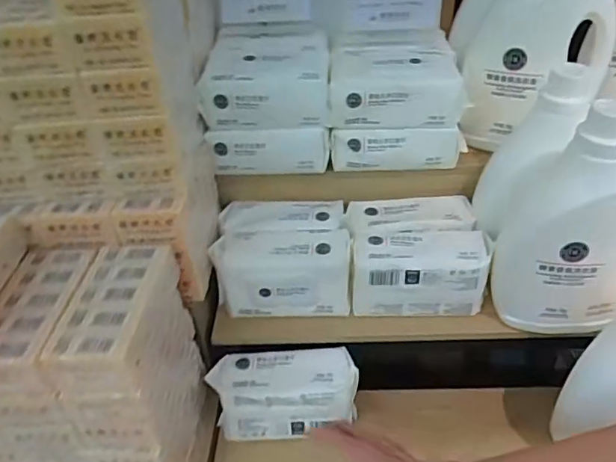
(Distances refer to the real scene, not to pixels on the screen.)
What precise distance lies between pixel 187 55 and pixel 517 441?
0.71 meters

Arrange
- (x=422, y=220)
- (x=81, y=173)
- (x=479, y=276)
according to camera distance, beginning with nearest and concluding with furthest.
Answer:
(x=81, y=173), (x=479, y=276), (x=422, y=220)

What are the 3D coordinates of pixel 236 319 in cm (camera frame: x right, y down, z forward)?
(-10.8, 13.4, 78.2)

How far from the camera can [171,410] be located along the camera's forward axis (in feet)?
2.11

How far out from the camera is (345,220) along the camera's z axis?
0.77 meters

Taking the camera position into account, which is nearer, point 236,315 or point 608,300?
point 608,300

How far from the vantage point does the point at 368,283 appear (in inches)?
28.12

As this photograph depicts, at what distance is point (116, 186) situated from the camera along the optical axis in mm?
635

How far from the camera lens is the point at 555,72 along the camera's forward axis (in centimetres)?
64.5

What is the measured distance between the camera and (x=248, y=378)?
717 mm

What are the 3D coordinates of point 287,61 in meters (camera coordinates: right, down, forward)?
(-0.030, -0.245, 0.748)

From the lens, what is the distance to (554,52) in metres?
0.72

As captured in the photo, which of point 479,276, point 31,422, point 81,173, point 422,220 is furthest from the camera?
point 422,220

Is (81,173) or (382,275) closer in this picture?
(81,173)

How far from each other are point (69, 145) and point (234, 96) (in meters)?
0.23

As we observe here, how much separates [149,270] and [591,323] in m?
0.58

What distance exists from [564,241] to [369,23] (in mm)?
446

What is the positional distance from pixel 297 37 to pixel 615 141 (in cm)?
47.8

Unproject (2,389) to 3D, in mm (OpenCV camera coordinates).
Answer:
(-316, 164, 536)

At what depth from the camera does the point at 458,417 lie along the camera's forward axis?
760mm

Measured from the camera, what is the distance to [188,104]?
29.18 inches

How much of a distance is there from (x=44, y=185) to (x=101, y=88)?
0.16 m
